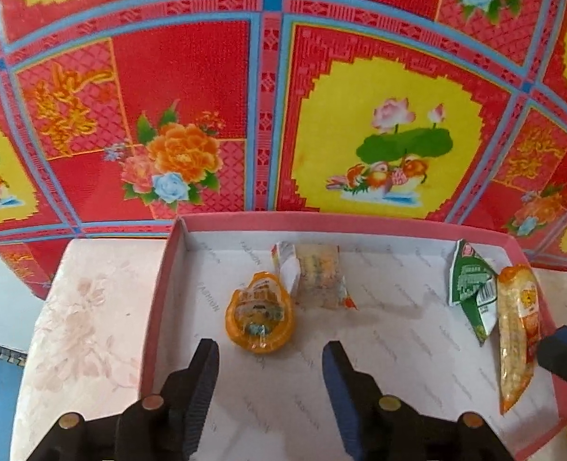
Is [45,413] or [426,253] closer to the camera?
[45,413]

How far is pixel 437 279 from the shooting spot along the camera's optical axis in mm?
197

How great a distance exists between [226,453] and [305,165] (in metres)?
0.16

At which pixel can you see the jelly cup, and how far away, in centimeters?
(259, 316), 14.6 centimeters

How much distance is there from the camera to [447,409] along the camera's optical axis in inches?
5.17

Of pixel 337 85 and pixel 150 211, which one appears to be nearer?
pixel 337 85

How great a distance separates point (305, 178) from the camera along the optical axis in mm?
170

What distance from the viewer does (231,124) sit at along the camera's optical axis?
142 millimetres

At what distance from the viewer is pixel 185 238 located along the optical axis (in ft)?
0.59

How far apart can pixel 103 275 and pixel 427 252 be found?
242 millimetres

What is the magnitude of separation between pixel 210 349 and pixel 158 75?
0.13m

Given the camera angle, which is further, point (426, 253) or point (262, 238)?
point (426, 253)

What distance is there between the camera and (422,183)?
0.564 ft

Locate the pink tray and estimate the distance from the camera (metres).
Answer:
(167, 290), 0.148 metres

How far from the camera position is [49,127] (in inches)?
4.75

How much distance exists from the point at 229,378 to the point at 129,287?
0.09m

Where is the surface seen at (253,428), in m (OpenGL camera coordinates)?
(-0.014, -0.098, -0.120)

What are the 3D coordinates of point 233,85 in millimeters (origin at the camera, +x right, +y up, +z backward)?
(-23, 71, -126)

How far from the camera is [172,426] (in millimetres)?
62
